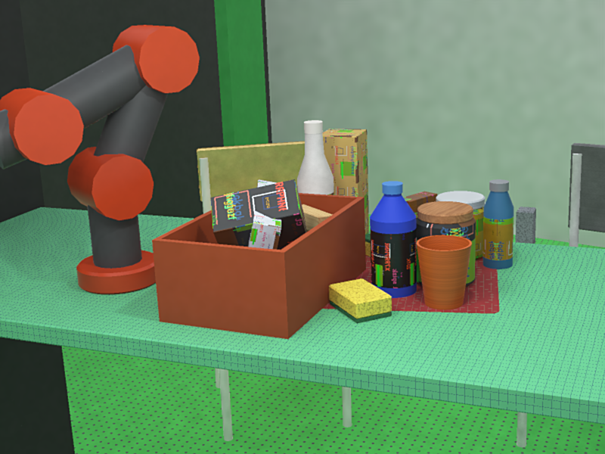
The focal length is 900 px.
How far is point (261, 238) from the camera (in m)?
1.232
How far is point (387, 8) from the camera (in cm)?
492.4
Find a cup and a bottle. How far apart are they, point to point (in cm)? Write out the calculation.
Cup: at (444, 270), depth ≈ 124.5 cm
Bottle: at (498, 226), depth ≈ 140.9 cm
Offset in the image plane ≈ 12.6 cm
Depth offset = 140.9 − 124.5 = 16.4 cm
Straight-line distance = √(offset in the image plane² + depth offset²) = √(12.6² + 16.4²) = 20.7 cm
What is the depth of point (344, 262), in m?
1.362
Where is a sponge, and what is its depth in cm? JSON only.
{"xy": [360, 300], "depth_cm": 123.2}
